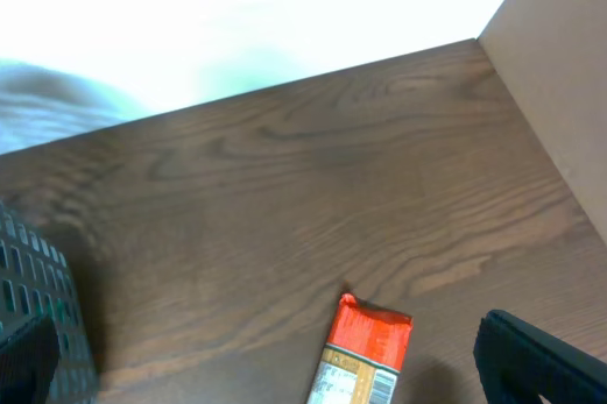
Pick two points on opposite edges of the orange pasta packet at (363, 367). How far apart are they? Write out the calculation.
Real size: about 8.4 cm
Opposite edges: (323, 355), (396, 378)
Apparent size = sqrt((396 - 323)^2 + (378 - 355)^2) = 77 px
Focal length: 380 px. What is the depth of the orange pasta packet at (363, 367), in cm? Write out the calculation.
Distance = focal length * real size / apparent size = 380 * 8.4 / 77 = 41.5 cm
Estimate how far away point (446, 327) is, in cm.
45.7
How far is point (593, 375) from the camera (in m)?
0.061
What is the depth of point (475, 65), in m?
0.592
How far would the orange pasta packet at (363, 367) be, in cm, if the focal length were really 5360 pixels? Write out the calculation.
Distance = focal length * real size / apparent size = 5360 * 8.4 / 77 = 584.7 cm
